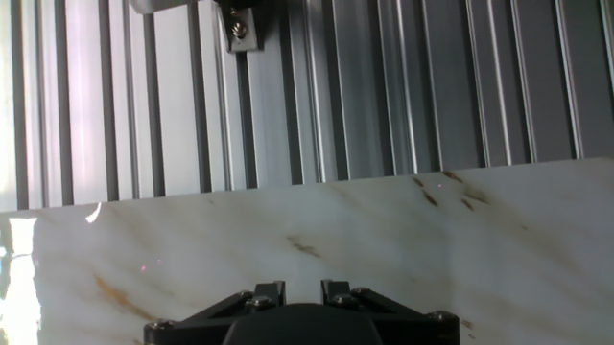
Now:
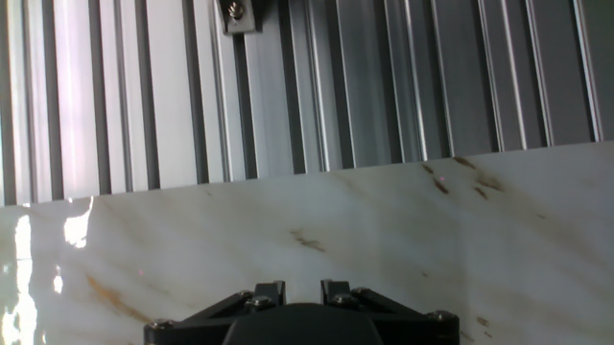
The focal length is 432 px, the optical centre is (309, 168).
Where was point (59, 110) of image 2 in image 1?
[70, 119]
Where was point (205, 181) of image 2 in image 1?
[208, 190]
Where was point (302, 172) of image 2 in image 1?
[300, 182]
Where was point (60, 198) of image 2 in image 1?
[70, 204]
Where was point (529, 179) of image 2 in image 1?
[512, 192]
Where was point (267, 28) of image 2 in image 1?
[268, 46]
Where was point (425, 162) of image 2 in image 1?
[415, 175]
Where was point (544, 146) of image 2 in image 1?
[528, 162]
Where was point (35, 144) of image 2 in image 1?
[46, 151]
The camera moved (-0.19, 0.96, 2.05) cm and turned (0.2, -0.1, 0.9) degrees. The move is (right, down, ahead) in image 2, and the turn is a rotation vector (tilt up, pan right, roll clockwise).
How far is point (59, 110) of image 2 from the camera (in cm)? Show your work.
Same point in image 1: (70, 119)
Lens distortion: small
Corrected for the turn = (70, 119) rotated by (-0.2, 0.1, -0.9) degrees = (70, 124)
Shift in y = 124 − 110 = 14 px
Pixels from centre = 124 − 168 = -44 px
Depth = (focal length × move down − pixels from centre × move ahead) ÷ shift = (432 × 0.96 − (-44) × 2.05) ÷ 14 = (414.72 − (-90.2)) ÷ 14 = 504.92 ÷ 14 = 36.1 cm
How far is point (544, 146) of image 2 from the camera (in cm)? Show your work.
Same point in image 1: (528, 162)
Lens distortion: small
Corrected for the turn = (528, 162) rotated by (-0.2, 0.1, -0.9) degrees = (529, 160)
Shift in x = 529 − 544 = -15 px
Pixels from centre = 529 − 309 = 220 px
Depth = (focal length × move right − pixels from centre × move ahead) ÷ shift = (432 × (-0.19) − 220 × 2.05) ÷ (-15) = (-82.08 − 451) ÷ (-15) = -533.08 ÷ (-15) = 35.5 cm
